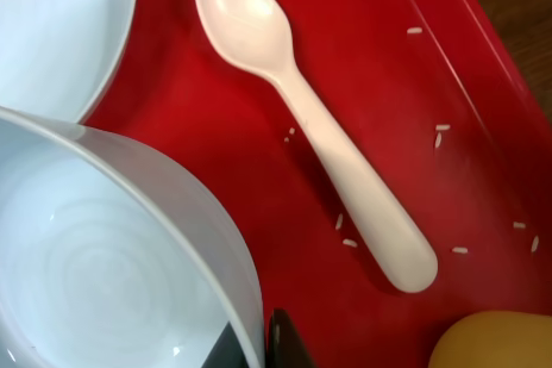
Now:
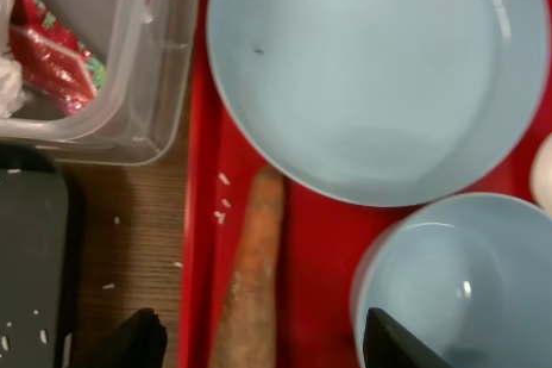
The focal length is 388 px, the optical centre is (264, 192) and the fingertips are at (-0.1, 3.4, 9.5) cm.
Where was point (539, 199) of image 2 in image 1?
[216, 46]
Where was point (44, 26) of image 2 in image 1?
out of view
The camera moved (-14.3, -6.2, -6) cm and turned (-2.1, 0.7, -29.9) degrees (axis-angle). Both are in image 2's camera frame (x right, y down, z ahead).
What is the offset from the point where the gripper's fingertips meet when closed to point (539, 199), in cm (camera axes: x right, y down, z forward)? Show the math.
Same point in image 1: (216, 46)
Lens distortion: small
Corrected for the turn = (216, 46) rotated by (2.1, -0.7, 29.9) degrees = (295, 24)
Parallax in x = 295 - 539 = -244 px
Pixels from centre = 295 - 264 = 31 px
Depth = (focal length * move right - pixels from centre * move ahead) / parallax = (388 * (-14.3) - 31 * (-6)) / (-244) = (-5548.4 - (-186)) / (-244) = -5362.4 / (-244) = 22.0 cm
Right of the camera ~ 15.8 cm
Down from the camera ~ 0.4 cm
From the fingertips = (right, down, depth) - fingertips = (15.8, 0.4, 22.0) - (-0.1, 3.4, 9.5) = (15.9, -3.0, 12.5) cm
Would the fingertips close on that exact spot? no
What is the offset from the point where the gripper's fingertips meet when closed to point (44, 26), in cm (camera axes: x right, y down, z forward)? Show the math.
Same point in image 1: out of view, so can't triangulate
Estimated depth ~ 18.8 cm
Right of the camera ~ -10.8 cm
Down from the camera ~ -8.1 cm
From the fingertips = (right, down, depth) - fingertips = (-10.8, -8.1, 18.8) - (-0.1, 3.4, 9.5) = (-10.7, -11.5, 9.3) cm
Would the fingertips close on that exact spot? no
